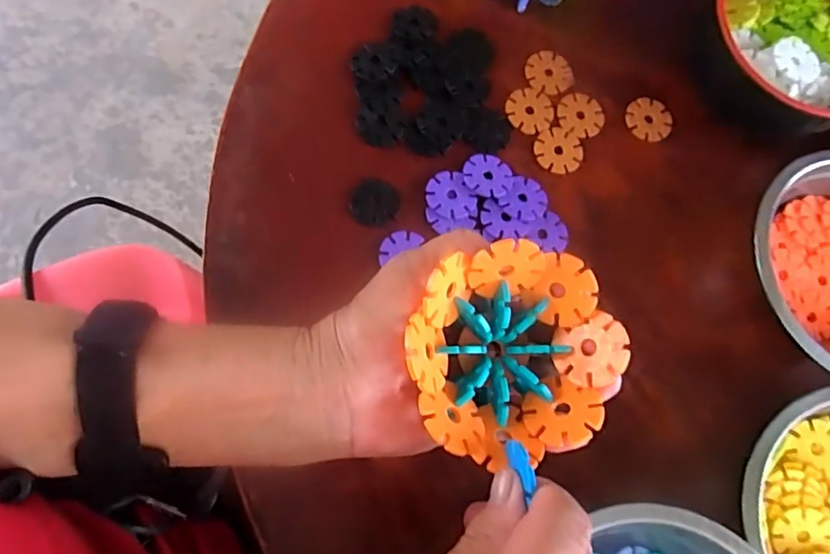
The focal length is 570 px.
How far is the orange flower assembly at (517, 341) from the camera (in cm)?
23.4
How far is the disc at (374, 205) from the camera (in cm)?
35.4
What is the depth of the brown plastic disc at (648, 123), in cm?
39.1
